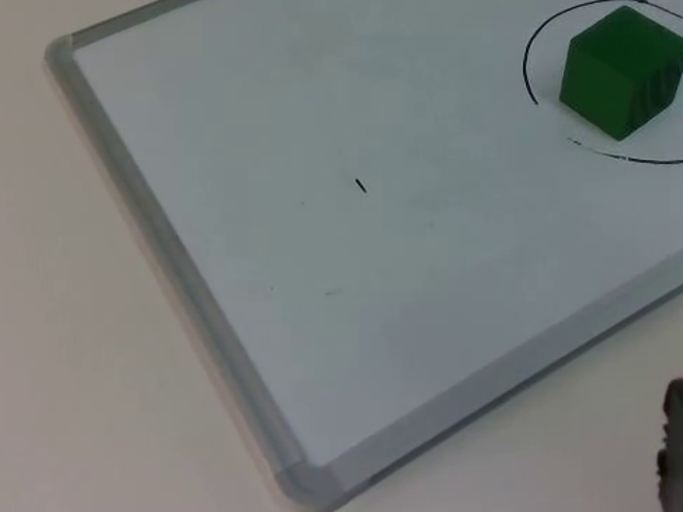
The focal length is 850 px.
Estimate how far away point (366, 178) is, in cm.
50.8
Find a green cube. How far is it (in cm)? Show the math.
Location: (626, 61)
Edge pixels: (591, 123), (651, 19)
Apparent span = √((651 − 591)² + (123 − 19)²) = 120 px
True span ≈ 6.9 cm
Depth = focal length × true span / apparent span = 850 × 6.9 / 120 = 48.9 cm
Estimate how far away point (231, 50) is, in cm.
59.1
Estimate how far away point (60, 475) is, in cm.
40.2
